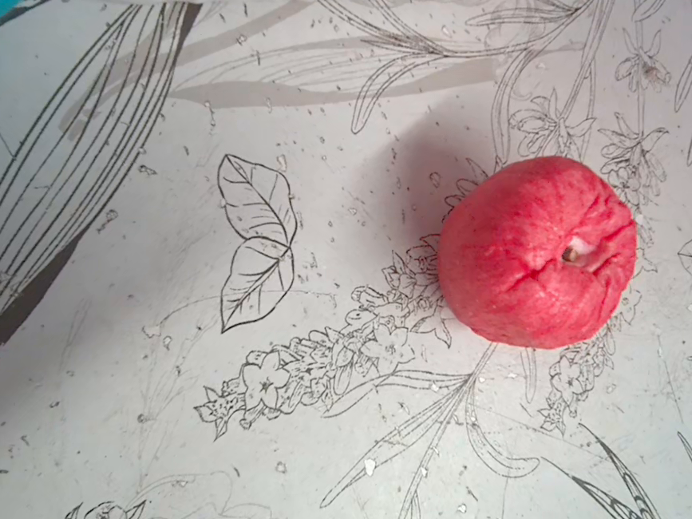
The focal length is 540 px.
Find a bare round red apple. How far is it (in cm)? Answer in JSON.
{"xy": [537, 239], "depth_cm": 18.4}
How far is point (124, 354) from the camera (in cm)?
19.6
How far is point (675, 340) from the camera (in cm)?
28.4
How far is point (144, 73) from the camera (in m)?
0.21
